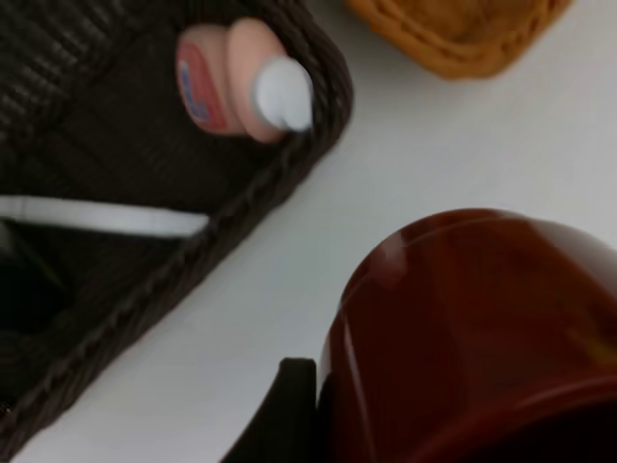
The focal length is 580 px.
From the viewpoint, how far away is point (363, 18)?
284 millimetres

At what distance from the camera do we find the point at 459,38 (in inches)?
13.15

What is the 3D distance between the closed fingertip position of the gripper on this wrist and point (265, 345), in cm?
22.0

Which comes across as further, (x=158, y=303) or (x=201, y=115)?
(x=201, y=115)

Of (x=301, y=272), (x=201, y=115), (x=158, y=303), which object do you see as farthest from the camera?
(x=301, y=272)

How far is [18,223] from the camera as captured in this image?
34.6 centimetres

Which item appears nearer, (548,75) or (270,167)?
(270,167)

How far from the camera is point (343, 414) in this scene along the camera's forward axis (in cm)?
9.2

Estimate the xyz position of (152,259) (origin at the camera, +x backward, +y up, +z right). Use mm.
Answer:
(-346, -15, -95)

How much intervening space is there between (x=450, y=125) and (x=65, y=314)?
25.1 centimetres

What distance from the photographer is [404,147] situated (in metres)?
0.339

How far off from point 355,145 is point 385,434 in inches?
10.82

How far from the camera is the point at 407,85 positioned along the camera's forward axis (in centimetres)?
34.1

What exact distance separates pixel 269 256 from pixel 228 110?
0.103m

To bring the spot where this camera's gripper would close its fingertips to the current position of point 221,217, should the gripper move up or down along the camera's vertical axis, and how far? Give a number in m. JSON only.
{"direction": "up", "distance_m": 0.037}

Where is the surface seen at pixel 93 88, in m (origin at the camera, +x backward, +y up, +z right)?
(-0.361, 0.090, -0.135)

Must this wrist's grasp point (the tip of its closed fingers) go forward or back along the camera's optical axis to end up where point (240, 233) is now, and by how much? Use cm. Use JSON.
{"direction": "forward", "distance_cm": 12.0}

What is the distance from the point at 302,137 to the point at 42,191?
0.201 m

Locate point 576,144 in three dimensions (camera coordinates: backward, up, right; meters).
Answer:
(-0.327, 0.050, 0.146)

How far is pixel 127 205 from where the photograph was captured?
0.335 metres

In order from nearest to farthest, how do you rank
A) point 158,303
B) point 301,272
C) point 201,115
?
1. point 158,303
2. point 201,115
3. point 301,272

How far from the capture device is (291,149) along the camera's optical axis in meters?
0.242

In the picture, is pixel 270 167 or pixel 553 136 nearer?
pixel 270 167

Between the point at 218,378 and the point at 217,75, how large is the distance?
174 millimetres

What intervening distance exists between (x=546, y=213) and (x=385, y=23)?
13.8cm

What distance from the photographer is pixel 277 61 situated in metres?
0.239

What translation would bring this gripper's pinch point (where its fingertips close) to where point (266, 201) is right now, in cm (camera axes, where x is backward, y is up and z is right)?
(-11.8, 4.4, -2.3)
